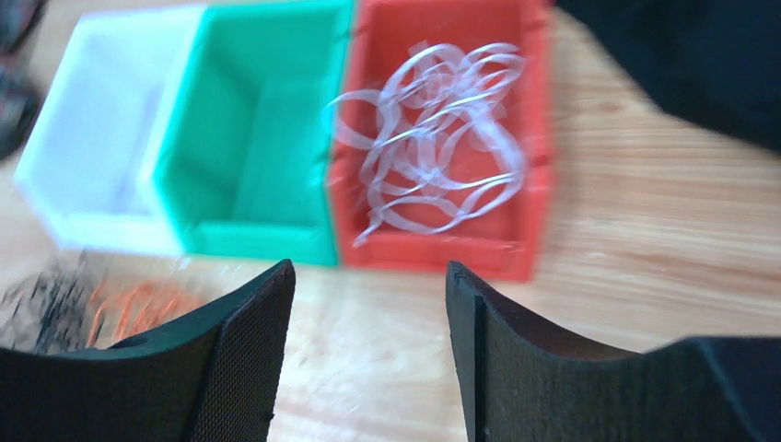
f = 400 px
> Which side of the image centre is crowded by the green bin at x=242, y=161, right or left?
left
> If a printed copy of the photo were rotated by 180 degrees twice, where would the white plastic bin at x=87, y=161 be, left or right?
left
